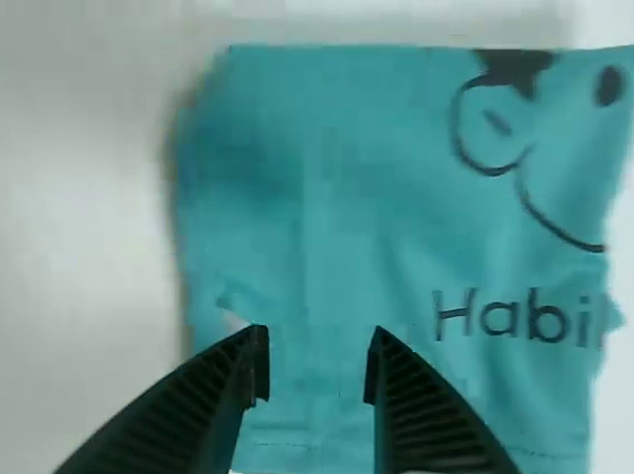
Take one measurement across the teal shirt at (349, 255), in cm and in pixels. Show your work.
True size: about 14.8 cm
Opposite edges: (174, 241), (607, 276)
Size in the image = sqrt((607 - 174)^2 + (276 - 241)^2) = 434 px
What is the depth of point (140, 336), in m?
0.202
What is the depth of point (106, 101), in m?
0.171
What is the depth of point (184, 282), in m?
0.194
